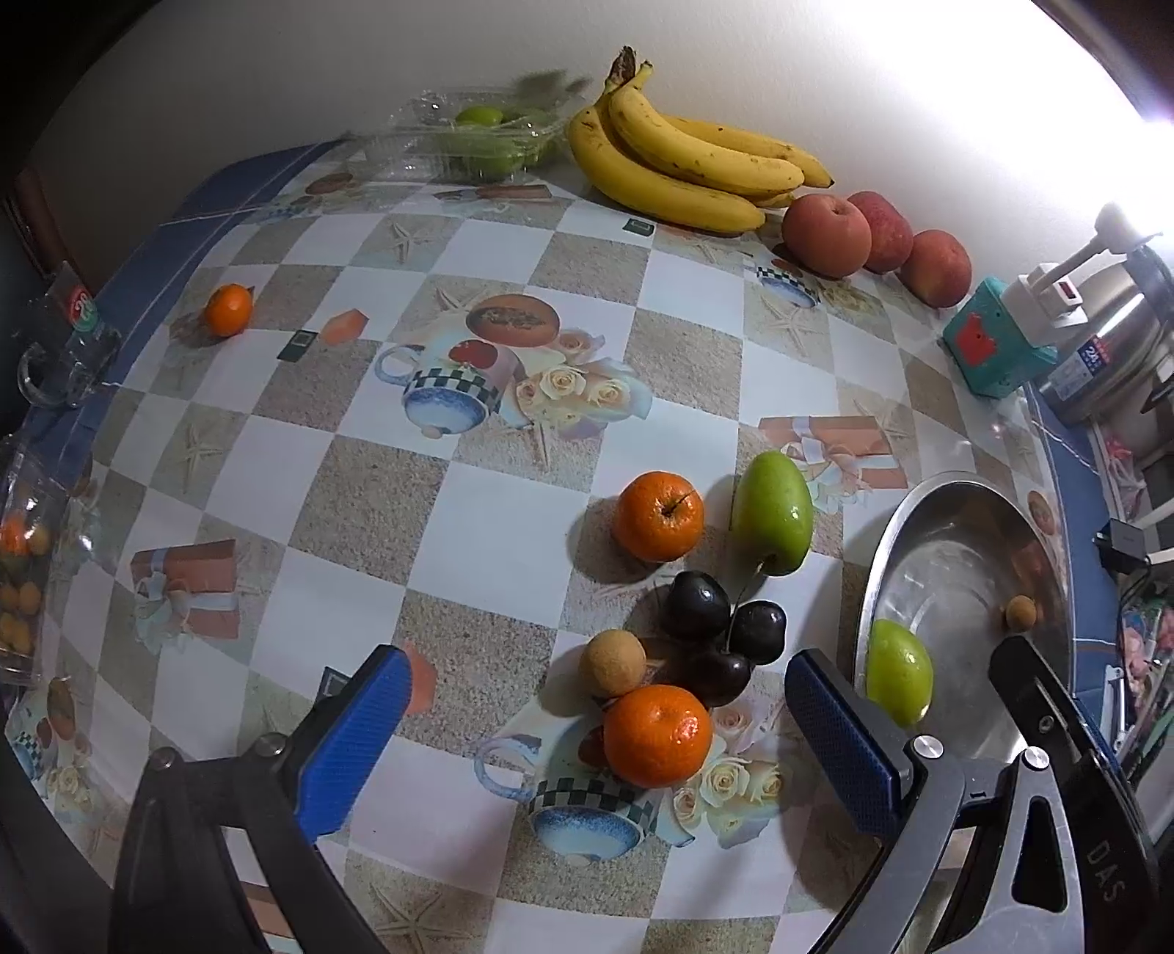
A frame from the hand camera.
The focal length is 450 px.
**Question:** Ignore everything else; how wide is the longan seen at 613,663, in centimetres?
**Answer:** 2.4 centimetres or so.

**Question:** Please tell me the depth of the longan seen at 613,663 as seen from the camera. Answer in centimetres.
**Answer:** Roughly 15.6 centimetres.

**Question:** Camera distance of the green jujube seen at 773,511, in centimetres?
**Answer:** Its depth is about 17.3 centimetres.

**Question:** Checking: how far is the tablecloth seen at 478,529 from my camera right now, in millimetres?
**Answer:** Looks like 191 millimetres.

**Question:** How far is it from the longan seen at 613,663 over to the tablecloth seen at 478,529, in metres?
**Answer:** Estimated: 0.082 metres.

